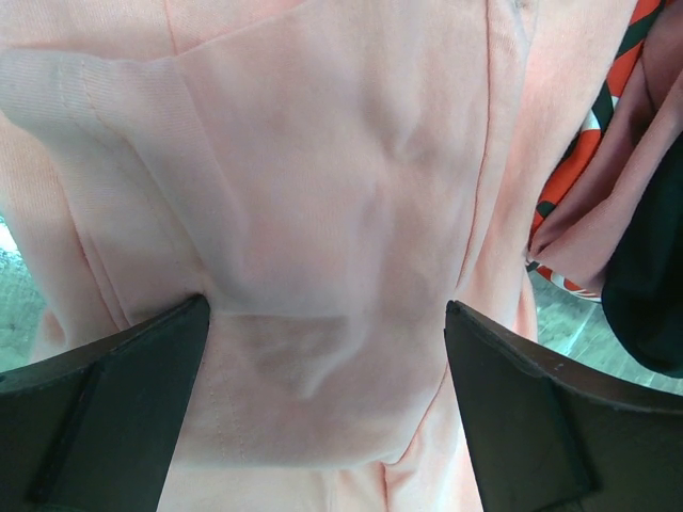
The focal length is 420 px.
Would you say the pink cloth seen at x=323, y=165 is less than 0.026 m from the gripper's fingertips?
No.
